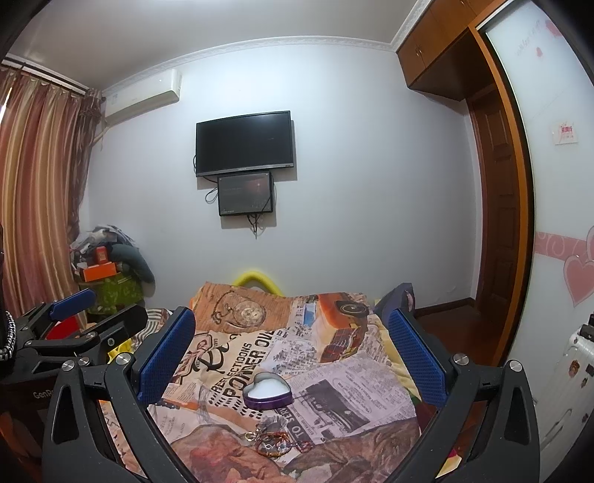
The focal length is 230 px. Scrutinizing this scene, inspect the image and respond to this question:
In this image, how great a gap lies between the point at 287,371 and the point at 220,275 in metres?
1.322

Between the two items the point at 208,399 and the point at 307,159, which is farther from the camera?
the point at 307,159

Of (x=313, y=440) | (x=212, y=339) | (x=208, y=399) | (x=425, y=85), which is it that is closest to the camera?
(x=313, y=440)

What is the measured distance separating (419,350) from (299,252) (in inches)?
63.30

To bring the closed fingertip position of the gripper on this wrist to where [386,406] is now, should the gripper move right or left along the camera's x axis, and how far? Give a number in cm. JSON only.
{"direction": "right", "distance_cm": 19.0}

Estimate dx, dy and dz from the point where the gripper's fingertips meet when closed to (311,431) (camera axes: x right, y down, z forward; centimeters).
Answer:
(3.7, 28.4, 17.0)

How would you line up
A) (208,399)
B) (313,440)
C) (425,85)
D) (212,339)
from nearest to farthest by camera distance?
(313,440)
(208,399)
(212,339)
(425,85)

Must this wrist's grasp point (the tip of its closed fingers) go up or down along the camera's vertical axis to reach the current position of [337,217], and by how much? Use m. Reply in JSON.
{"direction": "up", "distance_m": 0.243}

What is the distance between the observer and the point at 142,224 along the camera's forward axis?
5.467 feet

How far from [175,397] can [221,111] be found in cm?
185.1

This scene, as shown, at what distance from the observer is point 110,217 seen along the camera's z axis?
1657 millimetres

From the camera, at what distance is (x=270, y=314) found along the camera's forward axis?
2.851ft

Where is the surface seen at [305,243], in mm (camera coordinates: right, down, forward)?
(115, -19, 1679)

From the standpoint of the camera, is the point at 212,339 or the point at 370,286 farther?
the point at 370,286

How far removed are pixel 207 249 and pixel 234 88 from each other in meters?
1.338

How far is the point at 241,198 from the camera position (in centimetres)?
156.6

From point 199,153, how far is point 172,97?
0.671m

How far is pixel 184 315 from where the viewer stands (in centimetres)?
9.9

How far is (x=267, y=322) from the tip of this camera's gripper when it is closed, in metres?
0.748

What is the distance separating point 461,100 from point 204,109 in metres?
2.404

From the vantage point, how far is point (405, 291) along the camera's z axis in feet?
4.836

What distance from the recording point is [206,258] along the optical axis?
170.3 cm

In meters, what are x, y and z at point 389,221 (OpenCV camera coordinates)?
(0.770, -0.183, 1.649)

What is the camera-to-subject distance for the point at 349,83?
149.8 cm

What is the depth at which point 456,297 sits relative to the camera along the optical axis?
1749 millimetres

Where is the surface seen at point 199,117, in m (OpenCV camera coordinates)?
(-0.733, -1.045, 1.551)

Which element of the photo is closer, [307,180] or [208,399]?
[208,399]
